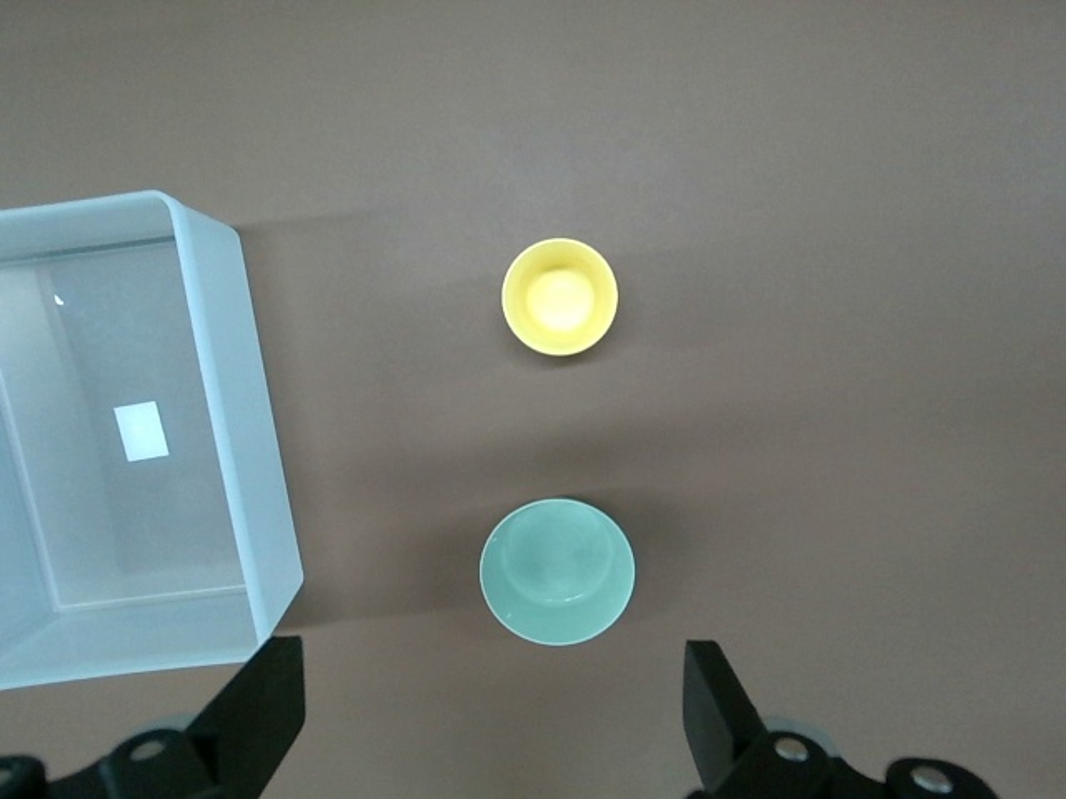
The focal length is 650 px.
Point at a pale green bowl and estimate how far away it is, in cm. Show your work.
Location: (557, 570)
Edge pixels: (480, 571), (635, 571)
Span in pixels = 635 - 480 = 155 px
Physical span ~ 12.6 cm
Distance = focal length * physical span / span in pixels = 650 * 12.6 / 155 = 52.8 cm
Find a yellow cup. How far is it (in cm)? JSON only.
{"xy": [560, 295], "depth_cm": 50.6}
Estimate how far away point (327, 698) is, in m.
0.571
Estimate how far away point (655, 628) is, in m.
0.558
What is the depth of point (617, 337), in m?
0.516
